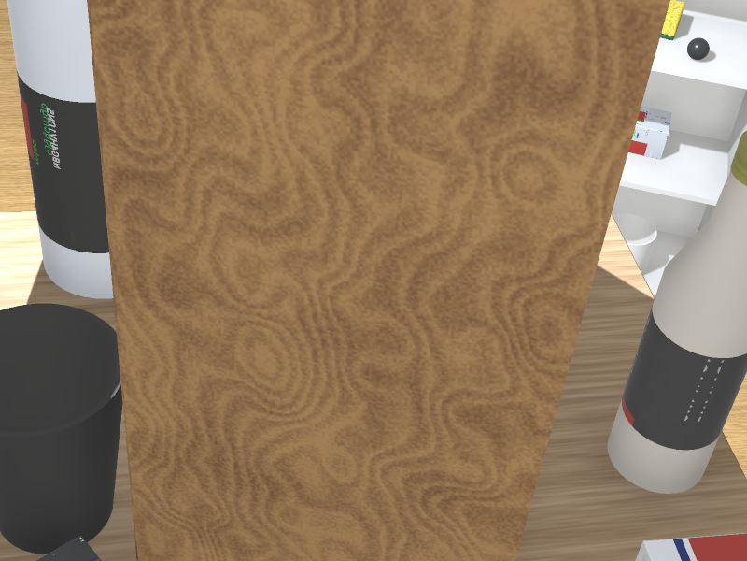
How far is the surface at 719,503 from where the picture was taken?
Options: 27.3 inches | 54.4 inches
27.3 inches
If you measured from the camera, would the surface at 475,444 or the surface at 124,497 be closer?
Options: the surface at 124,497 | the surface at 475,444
the surface at 475,444
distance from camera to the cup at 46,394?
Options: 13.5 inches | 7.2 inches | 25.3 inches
25.3 inches
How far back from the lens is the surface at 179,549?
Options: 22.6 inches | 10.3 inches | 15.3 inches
22.6 inches
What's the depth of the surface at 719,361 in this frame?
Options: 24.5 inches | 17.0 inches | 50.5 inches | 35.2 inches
24.5 inches
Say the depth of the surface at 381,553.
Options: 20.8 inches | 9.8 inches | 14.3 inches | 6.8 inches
20.8 inches
